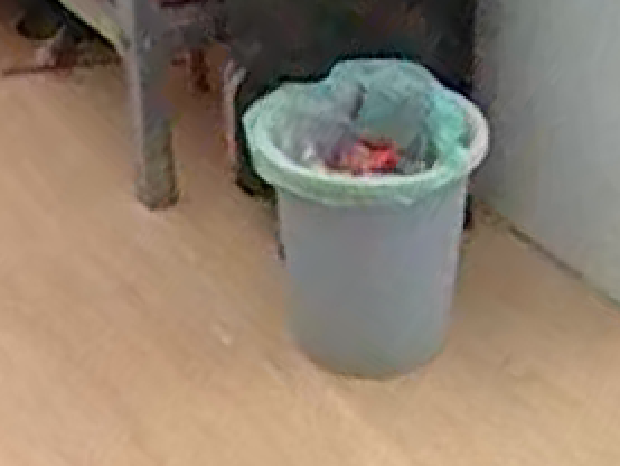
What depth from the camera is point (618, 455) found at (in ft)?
4.316

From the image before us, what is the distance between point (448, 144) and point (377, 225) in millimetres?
105

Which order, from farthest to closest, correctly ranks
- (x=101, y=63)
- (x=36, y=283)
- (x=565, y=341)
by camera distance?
(x=101, y=63)
(x=36, y=283)
(x=565, y=341)

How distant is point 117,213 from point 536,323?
584mm

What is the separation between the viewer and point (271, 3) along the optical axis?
1.507 meters

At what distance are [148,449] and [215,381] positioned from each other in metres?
0.115

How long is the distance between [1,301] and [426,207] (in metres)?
0.584

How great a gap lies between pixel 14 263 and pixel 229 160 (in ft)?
0.966

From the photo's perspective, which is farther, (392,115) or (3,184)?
(3,184)

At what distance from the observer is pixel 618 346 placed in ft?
4.677

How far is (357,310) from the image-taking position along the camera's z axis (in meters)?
1.463

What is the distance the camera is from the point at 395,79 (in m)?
1.362

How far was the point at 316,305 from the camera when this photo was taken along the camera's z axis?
1.513 metres

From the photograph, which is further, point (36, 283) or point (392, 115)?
point (36, 283)

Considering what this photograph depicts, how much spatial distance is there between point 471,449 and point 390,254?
0.205 m

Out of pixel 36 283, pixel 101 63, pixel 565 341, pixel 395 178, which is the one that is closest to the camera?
pixel 395 178

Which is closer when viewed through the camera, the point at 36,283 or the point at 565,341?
the point at 565,341

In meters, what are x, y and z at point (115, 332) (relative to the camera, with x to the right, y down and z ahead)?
(-0.215, 0.110, 1.529)

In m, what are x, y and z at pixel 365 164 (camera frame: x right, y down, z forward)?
(0.054, -0.066, 1.319)

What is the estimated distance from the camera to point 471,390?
1.404 metres

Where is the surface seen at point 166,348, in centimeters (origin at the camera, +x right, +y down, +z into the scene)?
(-15.6, 12.6, 150.6)

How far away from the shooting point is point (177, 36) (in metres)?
1.662

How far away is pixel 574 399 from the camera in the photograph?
1.383 m
